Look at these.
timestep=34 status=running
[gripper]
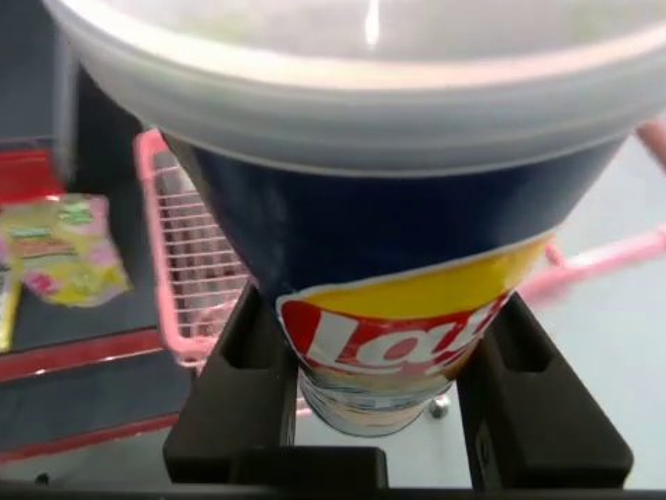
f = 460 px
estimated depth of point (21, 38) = 37 centimeters
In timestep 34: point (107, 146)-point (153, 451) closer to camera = point (107, 146)
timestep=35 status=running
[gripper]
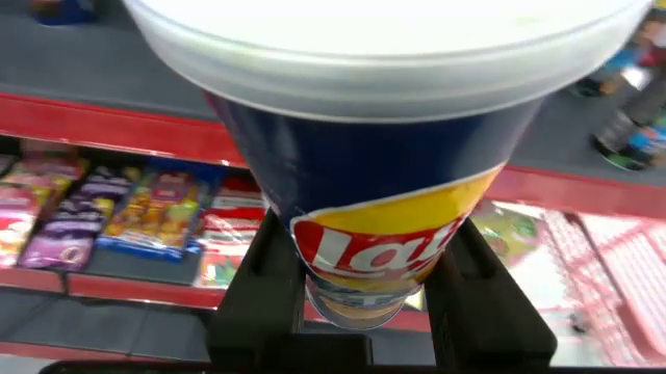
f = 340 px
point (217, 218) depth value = 69 centimeters
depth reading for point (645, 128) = 33 centimeters
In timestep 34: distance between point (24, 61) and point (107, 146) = 39 centimeters
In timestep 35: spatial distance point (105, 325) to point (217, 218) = 56 centimeters
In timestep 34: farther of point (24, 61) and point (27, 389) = point (27, 389)
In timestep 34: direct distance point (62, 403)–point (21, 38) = 86 centimeters
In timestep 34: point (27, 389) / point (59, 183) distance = 86 centimeters
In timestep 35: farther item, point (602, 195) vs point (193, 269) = point (193, 269)
